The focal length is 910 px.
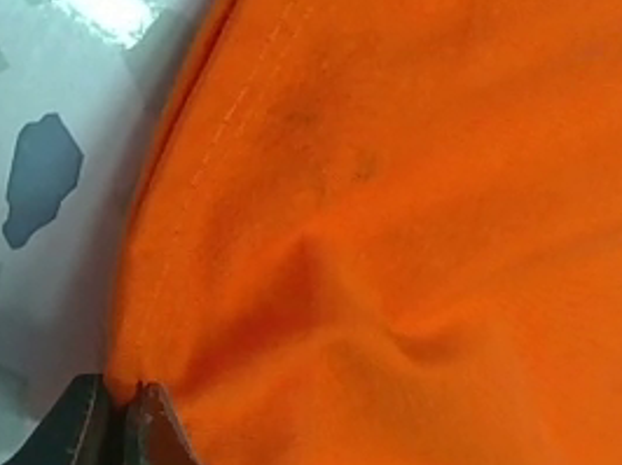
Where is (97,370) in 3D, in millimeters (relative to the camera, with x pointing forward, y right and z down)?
(160, -38, 25)

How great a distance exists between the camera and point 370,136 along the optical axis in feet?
0.573

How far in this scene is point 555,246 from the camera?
22.7 centimetres

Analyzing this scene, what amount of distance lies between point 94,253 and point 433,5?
77 mm

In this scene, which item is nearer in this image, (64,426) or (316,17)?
(64,426)

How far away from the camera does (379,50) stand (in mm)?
168

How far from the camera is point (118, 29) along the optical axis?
0.449ft

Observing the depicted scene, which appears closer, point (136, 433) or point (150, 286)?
point (136, 433)

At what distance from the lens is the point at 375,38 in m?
0.167

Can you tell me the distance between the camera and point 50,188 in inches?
5.49

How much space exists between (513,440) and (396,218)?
8.6cm

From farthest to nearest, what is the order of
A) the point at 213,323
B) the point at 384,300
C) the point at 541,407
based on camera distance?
the point at 541,407 > the point at 384,300 > the point at 213,323

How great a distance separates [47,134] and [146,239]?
0.080ft

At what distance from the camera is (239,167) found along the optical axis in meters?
0.158

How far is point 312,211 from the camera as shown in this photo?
0.173m

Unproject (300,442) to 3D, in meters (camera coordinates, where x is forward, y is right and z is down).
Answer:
(0.194, -0.003, 0.045)

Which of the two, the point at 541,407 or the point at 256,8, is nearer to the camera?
the point at 256,8

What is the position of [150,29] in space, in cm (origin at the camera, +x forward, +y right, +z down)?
(14.1, -2.5, -3.2)

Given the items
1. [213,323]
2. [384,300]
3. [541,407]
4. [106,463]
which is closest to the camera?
[106,463]

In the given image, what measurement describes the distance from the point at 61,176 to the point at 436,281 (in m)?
0.093

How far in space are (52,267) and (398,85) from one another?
0.073 metres

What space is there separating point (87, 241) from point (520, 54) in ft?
0.318

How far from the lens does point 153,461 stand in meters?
0.102
